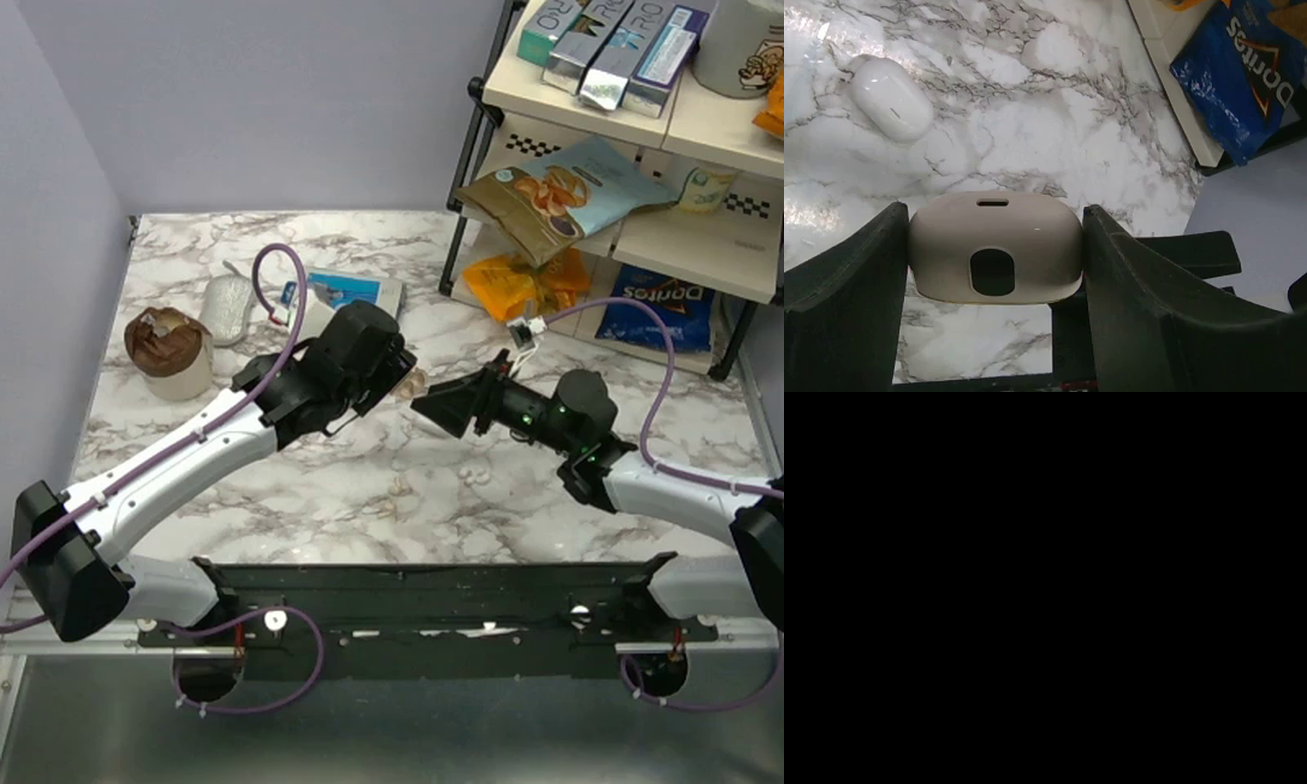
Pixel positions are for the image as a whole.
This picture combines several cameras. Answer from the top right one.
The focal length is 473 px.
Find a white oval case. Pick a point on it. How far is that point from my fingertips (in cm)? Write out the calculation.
Where the fingertips would meet: pixel (997, 215), depth ≈ 14.9 cm
White oval case: pixel (889, 97), depth ≈ 31.5 cm
Forward = object depth - fingertip depth = 31.5 - 14.9 = 16.6 cm
Right of the fingertips ≈ -8.0 cm
Down from the fingertips ≈ -5.8 cm
Straight-line distance = √(forward² + right² + down²) = √(16.6² + (-8.0)² + (-5.8)²) = 19.3 cm
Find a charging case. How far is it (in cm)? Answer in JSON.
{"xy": [993, 249], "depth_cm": 13.1}
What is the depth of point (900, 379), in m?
0.414
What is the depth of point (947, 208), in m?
0.136
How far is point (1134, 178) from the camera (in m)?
0.583
